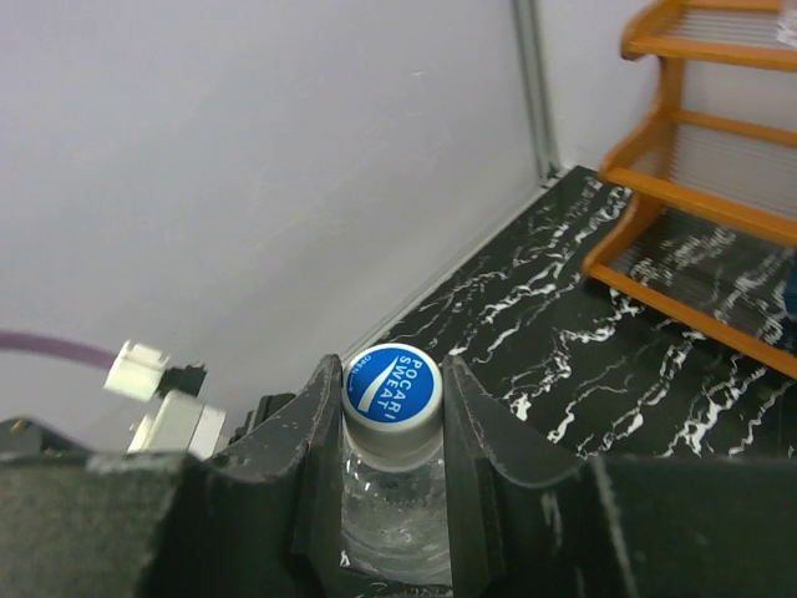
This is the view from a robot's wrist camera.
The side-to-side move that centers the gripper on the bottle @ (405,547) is 0.1 in to the right.
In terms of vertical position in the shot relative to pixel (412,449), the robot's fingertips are further up.
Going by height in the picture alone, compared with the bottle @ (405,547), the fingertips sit higher.
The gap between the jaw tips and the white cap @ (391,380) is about 0.6 in.
